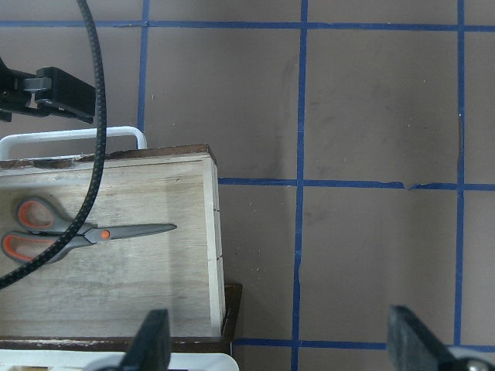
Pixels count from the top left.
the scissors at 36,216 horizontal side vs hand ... left
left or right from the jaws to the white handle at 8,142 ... left
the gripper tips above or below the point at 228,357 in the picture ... above
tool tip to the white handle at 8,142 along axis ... 24.6cm
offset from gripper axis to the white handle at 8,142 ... left by 28.4cm, then up by 8.2cm
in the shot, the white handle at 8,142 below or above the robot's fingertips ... above
